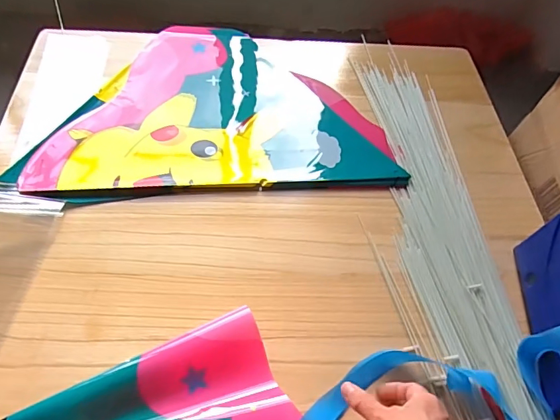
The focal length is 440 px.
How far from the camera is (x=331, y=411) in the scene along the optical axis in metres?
0.440

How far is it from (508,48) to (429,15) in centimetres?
28.8

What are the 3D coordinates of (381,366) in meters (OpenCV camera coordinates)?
(0.108, 0.169, 0.482)

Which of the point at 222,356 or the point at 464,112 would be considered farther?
the point at 464,112

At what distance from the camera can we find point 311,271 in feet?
1.794

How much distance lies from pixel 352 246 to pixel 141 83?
414 millimetres

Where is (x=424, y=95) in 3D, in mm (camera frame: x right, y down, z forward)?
(239, -191, 752)

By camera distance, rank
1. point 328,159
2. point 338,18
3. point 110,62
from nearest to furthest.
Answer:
point 328,159 → point 110,62 → point 338,18

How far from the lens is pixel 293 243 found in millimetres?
563

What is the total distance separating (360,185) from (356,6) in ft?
4.209

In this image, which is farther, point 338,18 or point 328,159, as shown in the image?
point 338,18

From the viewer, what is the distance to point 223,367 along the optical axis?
0.453 metres

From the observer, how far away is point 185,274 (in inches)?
20.78

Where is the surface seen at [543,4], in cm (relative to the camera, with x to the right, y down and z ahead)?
(93.8, -73.5, 164.3)

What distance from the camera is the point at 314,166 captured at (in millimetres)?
630

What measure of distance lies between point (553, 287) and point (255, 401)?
1.148 feet

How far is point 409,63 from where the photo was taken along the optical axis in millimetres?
800

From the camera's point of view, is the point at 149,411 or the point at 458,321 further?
the point at 458,321

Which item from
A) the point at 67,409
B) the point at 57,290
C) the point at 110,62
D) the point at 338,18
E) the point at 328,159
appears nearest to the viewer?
the point at 67,409

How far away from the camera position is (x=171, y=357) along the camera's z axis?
44.1 centimetres

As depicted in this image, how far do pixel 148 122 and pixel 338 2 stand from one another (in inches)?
50.64

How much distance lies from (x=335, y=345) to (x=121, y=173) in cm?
35.3

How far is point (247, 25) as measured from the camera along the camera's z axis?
173.3 centimetres
